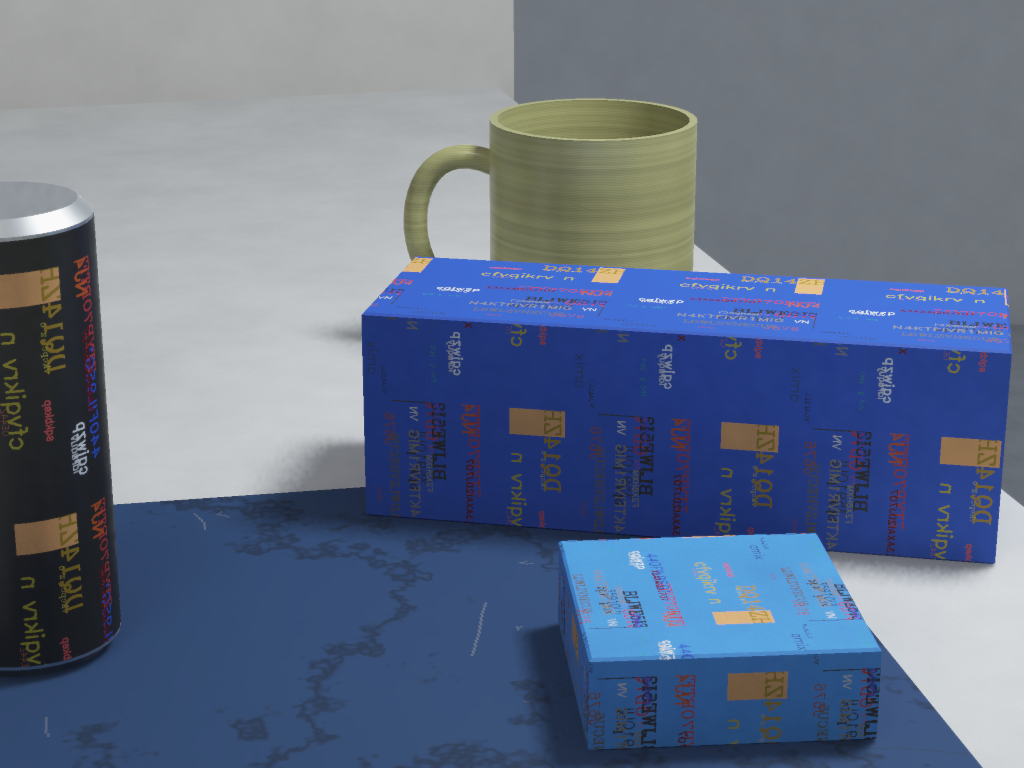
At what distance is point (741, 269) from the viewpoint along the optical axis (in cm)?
347.5

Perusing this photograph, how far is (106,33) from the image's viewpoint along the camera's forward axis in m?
1.372

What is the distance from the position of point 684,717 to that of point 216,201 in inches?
25.21

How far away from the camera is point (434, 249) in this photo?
3.423 ft

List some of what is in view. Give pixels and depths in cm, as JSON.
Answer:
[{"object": "box", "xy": [714, 642], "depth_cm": 56.1}]

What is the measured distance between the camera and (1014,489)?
273.8 cm

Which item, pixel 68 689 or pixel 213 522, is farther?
pixel 213 522

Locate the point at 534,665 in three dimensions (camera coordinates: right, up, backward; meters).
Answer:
(0.006, -0.081, -0.609)

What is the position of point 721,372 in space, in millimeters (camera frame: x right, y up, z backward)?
(67, 4, -674)

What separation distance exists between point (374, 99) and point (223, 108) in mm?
101

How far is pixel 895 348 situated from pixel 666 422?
0.077m

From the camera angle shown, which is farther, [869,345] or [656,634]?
[869,345]

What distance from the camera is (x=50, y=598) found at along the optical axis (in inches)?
23.37

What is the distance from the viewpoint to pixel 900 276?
3431mm

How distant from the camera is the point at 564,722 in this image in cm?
57.6

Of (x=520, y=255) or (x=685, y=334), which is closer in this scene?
(x=685, y=334)

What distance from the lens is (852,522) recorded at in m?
0.682

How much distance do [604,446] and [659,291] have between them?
0.200 feet
